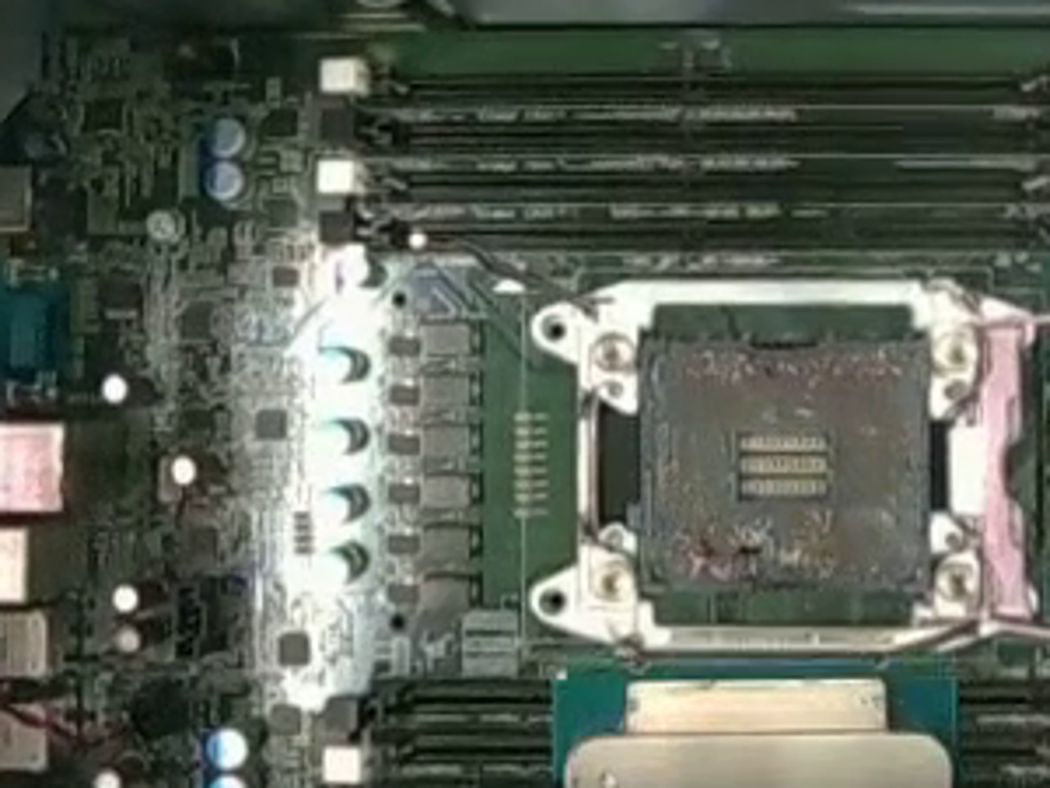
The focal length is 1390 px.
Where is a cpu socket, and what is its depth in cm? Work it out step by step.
Location: (799, 443)
Edges: (579, 465), (1002, 465)
Span in the image = 1002 - 579 = 423 px
Actual span ~ 8.6 cm
Depth = focal length * actual span / span in the image = 1390 * 8.6 / 423 = 28.3 cm
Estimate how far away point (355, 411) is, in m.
0.288
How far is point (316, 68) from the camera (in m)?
0.293
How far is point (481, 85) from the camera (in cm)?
29.0
